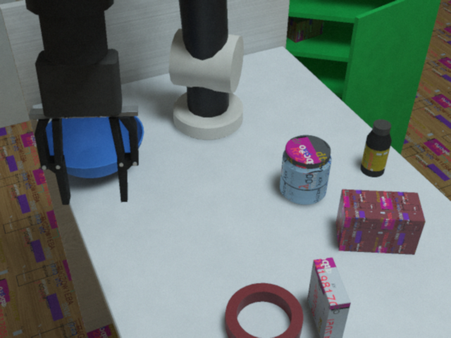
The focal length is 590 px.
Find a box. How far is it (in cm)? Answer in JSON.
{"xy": [379, 222], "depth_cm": 87.9}
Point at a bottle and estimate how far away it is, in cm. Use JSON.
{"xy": [376, 149], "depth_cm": 101.8}
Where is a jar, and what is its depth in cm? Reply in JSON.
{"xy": [305, 170], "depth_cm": 95.2}
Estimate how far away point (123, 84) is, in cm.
128.7
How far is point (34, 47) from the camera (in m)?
1.155
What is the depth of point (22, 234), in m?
2.070
